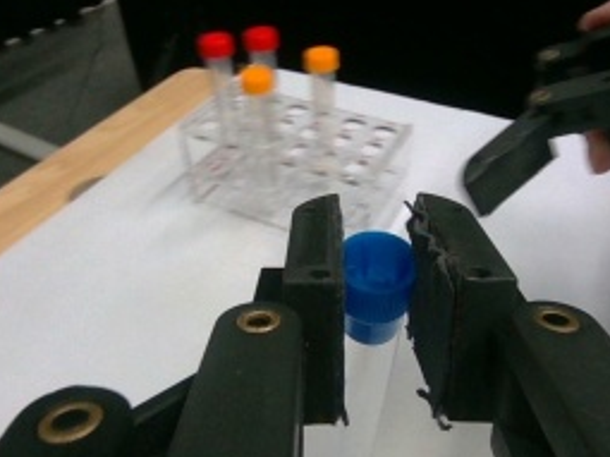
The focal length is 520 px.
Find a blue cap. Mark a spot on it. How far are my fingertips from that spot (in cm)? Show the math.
Where the fingertips would meet: at (375, 253), depth ≈ 11.2 cm
Blue cap: at (379, 252), depth ≈ 9.5 cm
Ahead = object depth - fingertip depth = 9.5 - 11.2 = -1.7 cm
Right of the fingertips ≈ -0.1 cm
Down from the fingertips ≈ -0.1 cm
Total distance = sqrt(ahead^2 + right^2 + down^2) = sqrt((-1.7)^2 + (-0.1)^2 + (-0.1)^2) = 1.7 cm
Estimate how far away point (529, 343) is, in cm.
6.7
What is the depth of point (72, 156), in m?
0.511
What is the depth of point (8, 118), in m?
1.707
